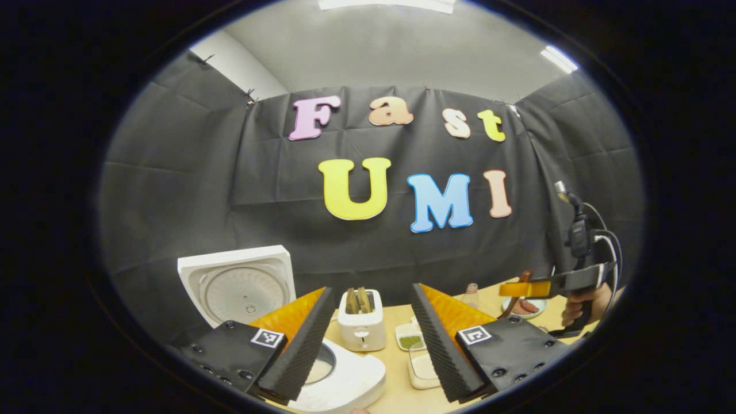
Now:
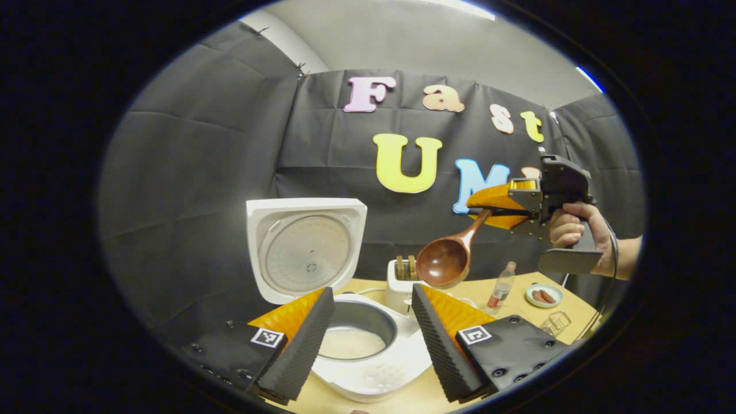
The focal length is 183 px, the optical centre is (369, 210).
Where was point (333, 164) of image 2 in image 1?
[282, 196]
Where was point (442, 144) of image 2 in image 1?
[391, 162]
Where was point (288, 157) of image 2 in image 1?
[239, 195]
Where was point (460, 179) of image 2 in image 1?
[414, 196]
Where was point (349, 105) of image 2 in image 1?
[294, 132]
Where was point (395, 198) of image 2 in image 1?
[348, 226]
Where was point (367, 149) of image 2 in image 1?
[314, 178]
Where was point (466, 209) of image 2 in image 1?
[424, 227]
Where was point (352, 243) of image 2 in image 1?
[284, 287]
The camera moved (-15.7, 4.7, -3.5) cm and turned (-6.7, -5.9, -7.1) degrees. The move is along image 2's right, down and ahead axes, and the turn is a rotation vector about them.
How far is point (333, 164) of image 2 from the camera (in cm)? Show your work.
Same point in image 1: (282, 196)
Lens distortion: too large to triangulate
Depth by eye ≈ 95.2 cm
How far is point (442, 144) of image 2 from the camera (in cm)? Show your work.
Same point in image 1: (391, 162)
Lens distortion: too large to triangulate
Depth by eye ≈ 91.1 cm
